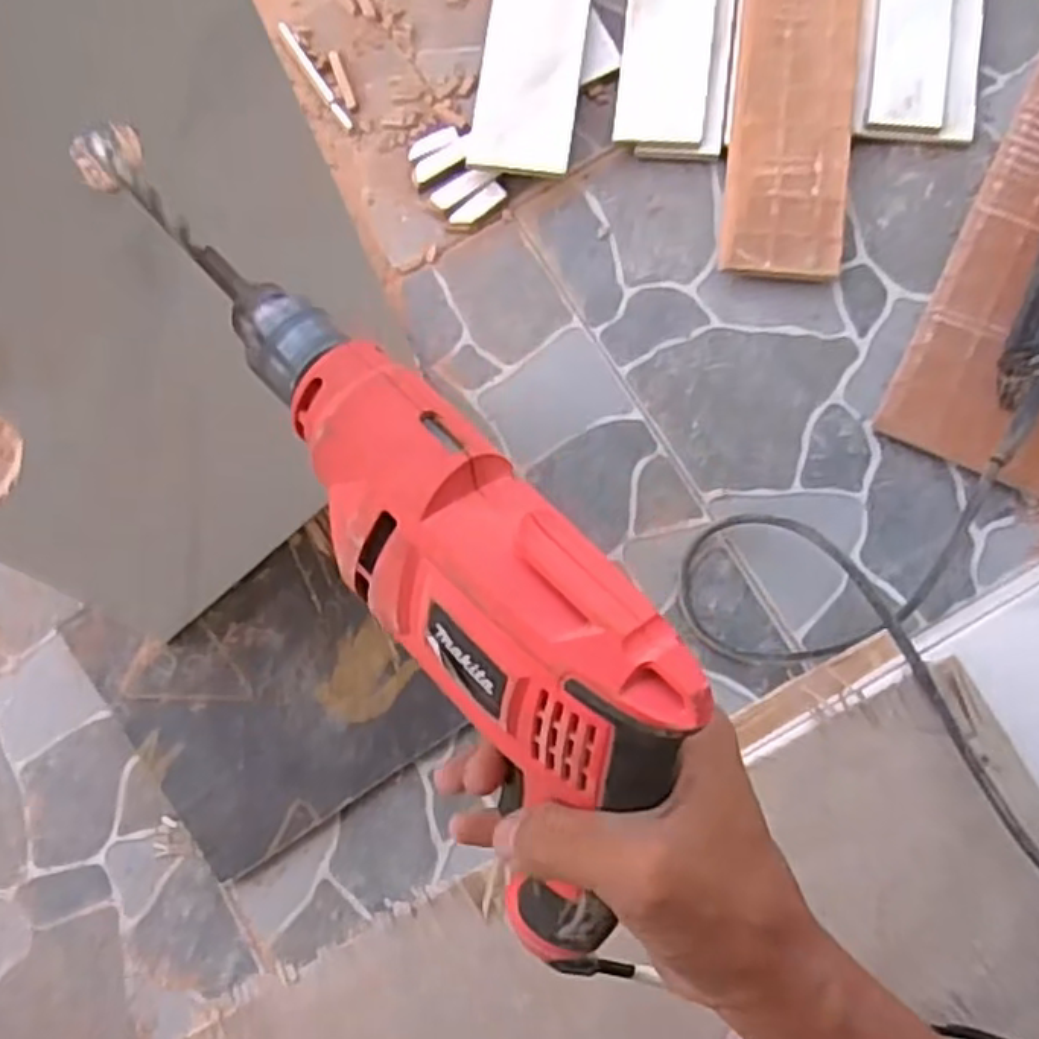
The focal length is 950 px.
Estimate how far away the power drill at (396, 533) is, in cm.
34.2
